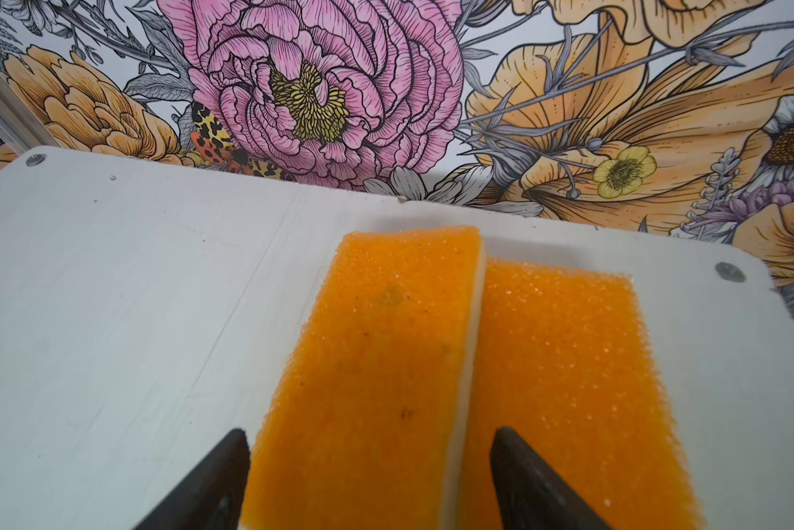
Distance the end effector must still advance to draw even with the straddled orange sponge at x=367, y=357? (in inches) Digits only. 1.3
